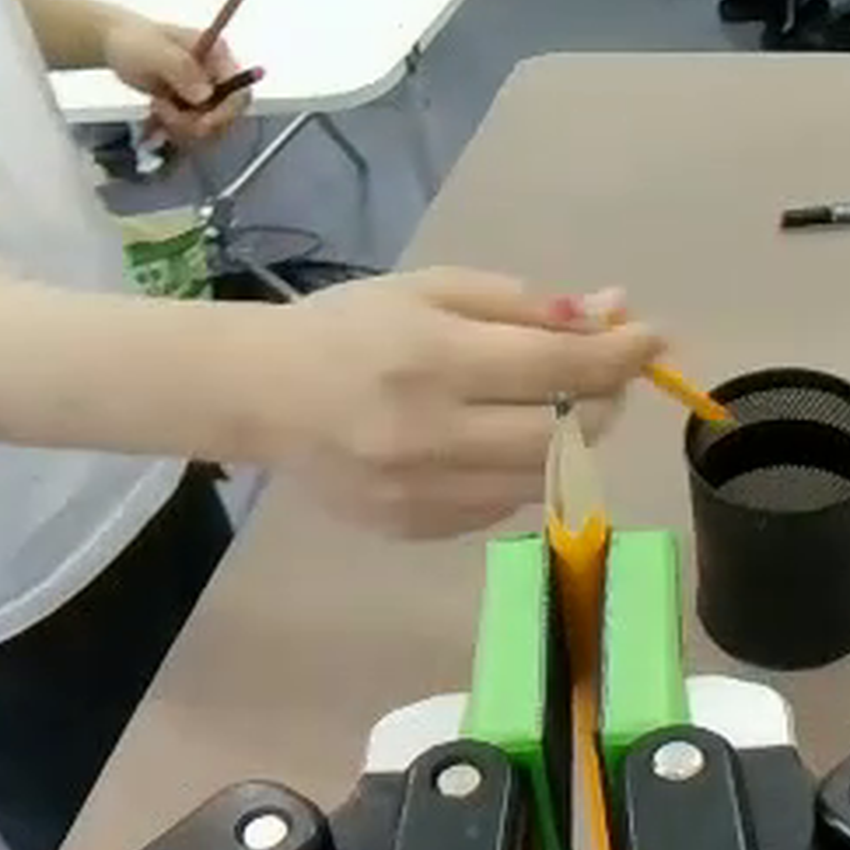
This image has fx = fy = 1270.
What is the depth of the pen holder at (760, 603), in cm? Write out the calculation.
Physical span ≈ 12.8 cm
Opposite edges: (788, 369), (788, 669)
Apparent span = 669 − 369 = 300 px
Depth = focal length × physical span ÷ apparent span = 1270 × 12.8 ÷ 300 = 54.2 cm
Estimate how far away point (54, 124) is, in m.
0.672
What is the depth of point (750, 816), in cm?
10.0
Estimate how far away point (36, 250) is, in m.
0.646
